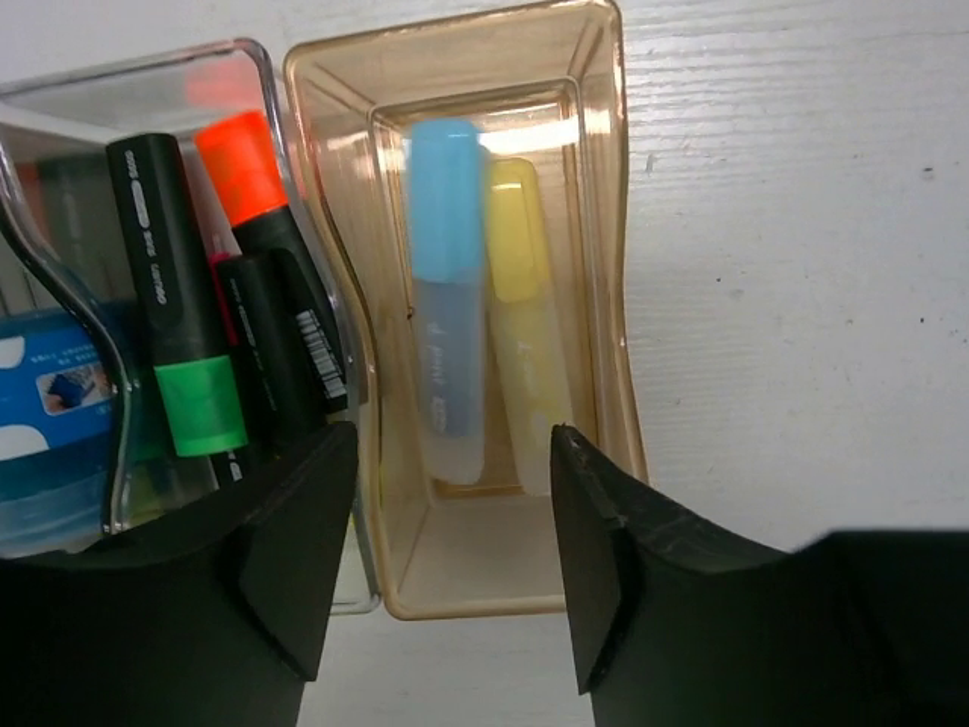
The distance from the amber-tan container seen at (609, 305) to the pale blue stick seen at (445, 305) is 5.3 cm.
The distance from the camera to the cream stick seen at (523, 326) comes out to 21.6 cm.
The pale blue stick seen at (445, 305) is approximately 2.4 cm in width.
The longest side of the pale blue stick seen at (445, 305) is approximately 12.7 cm.
